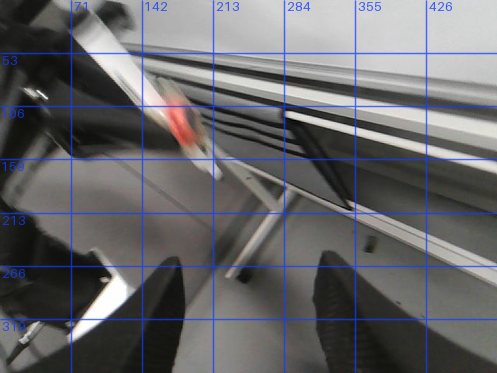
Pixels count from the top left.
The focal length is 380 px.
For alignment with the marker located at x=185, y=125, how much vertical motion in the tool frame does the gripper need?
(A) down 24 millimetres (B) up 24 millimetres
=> B
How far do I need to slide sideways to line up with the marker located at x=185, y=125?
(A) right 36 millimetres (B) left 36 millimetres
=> B
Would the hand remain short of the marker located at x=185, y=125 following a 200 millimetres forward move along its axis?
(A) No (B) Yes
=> A
